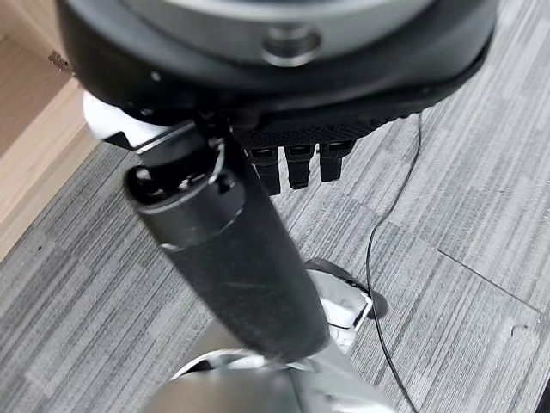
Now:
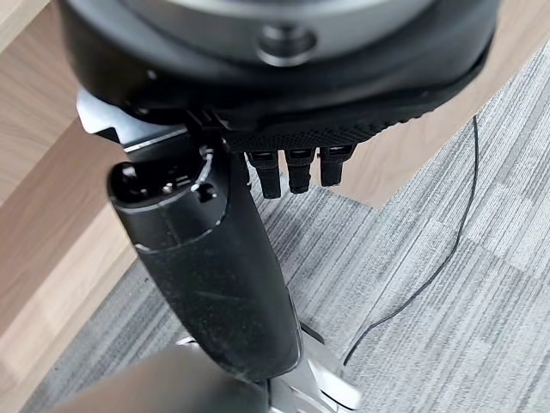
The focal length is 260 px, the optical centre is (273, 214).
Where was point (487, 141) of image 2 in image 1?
hidden
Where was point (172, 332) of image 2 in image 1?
[67, 300]
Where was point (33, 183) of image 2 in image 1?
out of view
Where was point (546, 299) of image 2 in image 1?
[417, 250]
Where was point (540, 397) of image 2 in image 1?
[412, 336]
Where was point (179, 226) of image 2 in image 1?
on the gripper
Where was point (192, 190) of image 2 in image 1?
moved
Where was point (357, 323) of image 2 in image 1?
hidden
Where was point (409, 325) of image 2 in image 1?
hidden
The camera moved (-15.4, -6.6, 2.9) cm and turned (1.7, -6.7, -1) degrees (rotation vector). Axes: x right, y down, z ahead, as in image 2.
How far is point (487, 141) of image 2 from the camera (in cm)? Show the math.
In image 1: hidden, so can't triangulate
Depth ≈ 58.7 cm
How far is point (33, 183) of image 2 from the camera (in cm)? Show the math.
In image 1: out of view, so can't triangulate
Depth ≈ 62.0 cm
